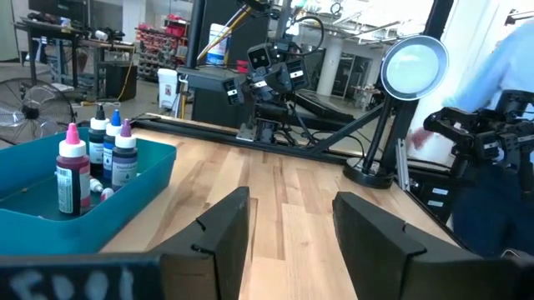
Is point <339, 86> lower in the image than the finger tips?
No.
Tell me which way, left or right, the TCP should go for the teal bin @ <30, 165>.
Left.
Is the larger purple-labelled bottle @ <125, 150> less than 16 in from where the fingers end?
Yes.
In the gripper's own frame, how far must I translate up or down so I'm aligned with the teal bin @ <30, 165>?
Down: 78 mm.
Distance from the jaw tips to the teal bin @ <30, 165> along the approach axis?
221 mm.
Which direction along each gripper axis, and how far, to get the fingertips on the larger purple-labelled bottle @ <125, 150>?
Left: 201 mm, down: 63 mm, forward: 237 mm.
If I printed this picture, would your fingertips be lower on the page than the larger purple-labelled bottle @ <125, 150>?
Yes.
